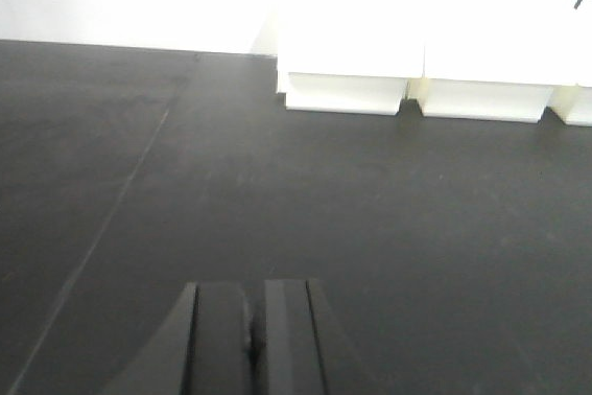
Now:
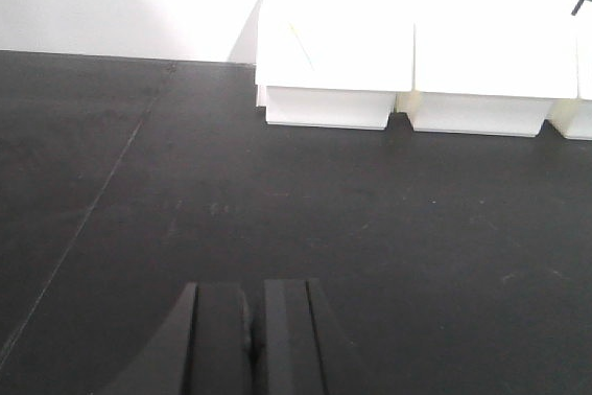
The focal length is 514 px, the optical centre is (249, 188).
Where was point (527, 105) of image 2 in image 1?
[530, 91]
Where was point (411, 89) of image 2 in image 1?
[422, 76]
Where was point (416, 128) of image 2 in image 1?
[425, 113]
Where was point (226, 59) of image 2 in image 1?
[248, 50]
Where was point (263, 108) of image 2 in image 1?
[283, 94]
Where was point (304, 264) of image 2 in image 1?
[320, 227]
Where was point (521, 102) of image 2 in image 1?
[524, 89]
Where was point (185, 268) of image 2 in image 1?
[215, 227]
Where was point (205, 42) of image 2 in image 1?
[228, 34]
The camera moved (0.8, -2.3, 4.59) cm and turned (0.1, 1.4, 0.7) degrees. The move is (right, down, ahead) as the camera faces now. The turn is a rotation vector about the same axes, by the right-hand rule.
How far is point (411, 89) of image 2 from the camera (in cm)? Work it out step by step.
Match in image 1: (422, 76)
Lens distortion: small
Without the rotation = (422, 76) rotated by (-0.1, -1.4, -0.7) degrees = (407, 76)
Disparity in y = 76 − 89 = -13 px
Pixels from centre = 76 − 188 = -112 px
Depth = (focal length × move down − pixels from centre × move ahead) / disparity = (514 × (-2.3) − (-112) × 4.59) / (-13) = (-1182.2 − (-514.08)) / (-13) = -668.12 / (-13) = 51.4 cm
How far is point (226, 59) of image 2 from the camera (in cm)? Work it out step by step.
Match in image 1: (248, 50)
Lens distortion: small
Without the rotation = (248, 50) rotated by (-0.1, -1.4, -0.7) degrees = (234, 51)
Disparity in x = 234 − 226 = 8 px, too small to triangulate
Estimated depth ≈ 73.9 cm
